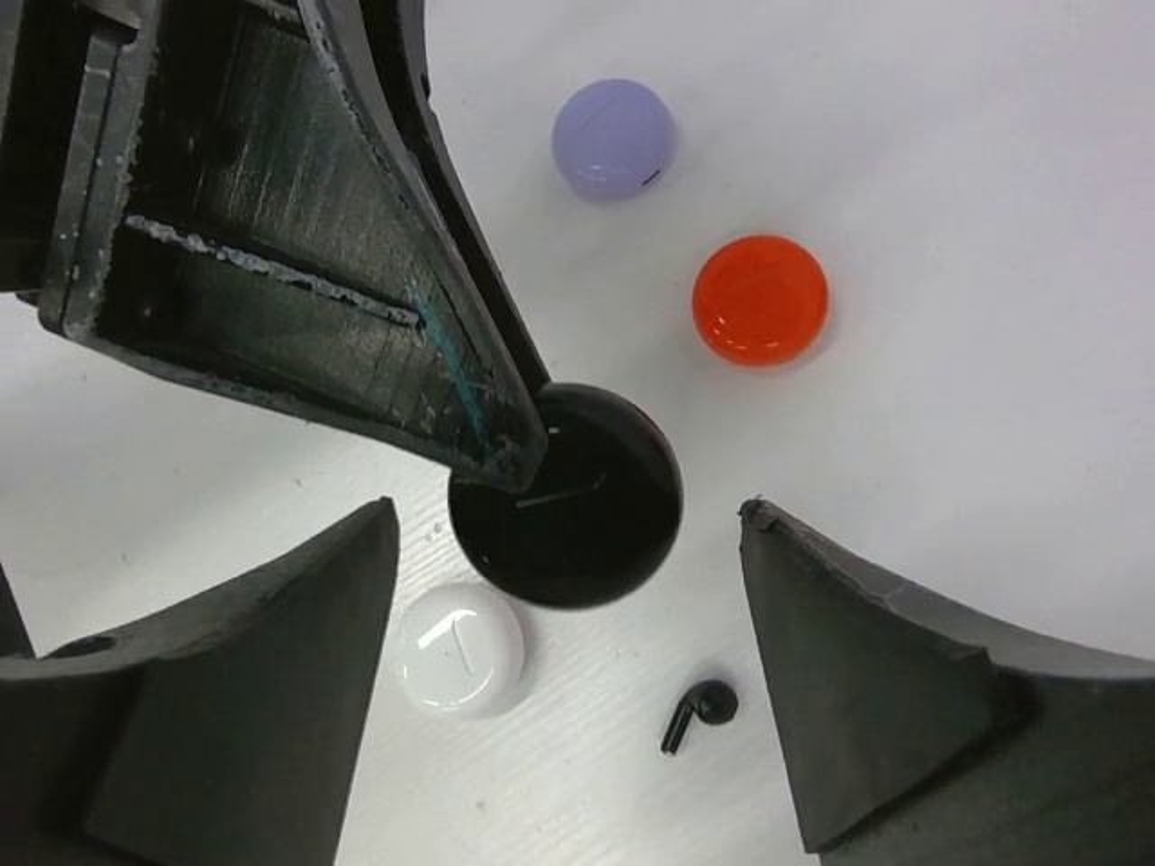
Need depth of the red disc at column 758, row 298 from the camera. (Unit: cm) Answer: Maybe 25.1 cm.
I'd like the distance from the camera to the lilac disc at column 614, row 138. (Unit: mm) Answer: The lilac disc at column 614, row 138 sits about 276 mm away.
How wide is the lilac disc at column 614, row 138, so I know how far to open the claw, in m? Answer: Around 0.049 m, I'd say.
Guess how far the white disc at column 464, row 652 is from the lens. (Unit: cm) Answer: Roughly 25.2 cm from the viewpoint.
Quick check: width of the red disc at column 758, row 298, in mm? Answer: The red disc at column 758, row 298: about 48 mm.
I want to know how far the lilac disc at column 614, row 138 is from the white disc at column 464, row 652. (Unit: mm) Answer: They're about 203 mm apart.
